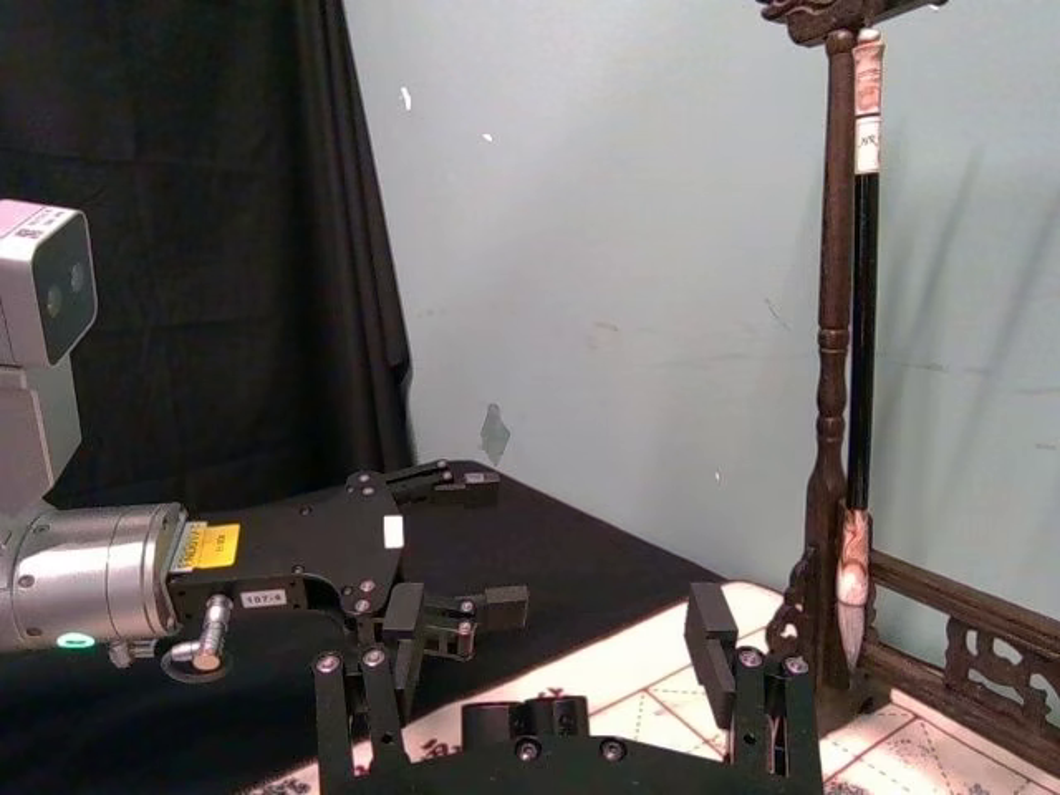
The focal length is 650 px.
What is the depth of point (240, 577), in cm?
26.9
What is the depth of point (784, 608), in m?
0.30
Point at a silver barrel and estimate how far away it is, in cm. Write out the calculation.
Pixel: (83, 572)
Endpoints: (90, 509), (94, 642)
Size in pixels = √((94 − 90)² + (642 − 509)²) = 133 px
Real size ≈ 5.4 cm
Distance from the camera = focal length × real size ÷ size in pixels = 650 × 5.4 ÷ 133 = 26.4 cm
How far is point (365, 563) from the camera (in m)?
0.28
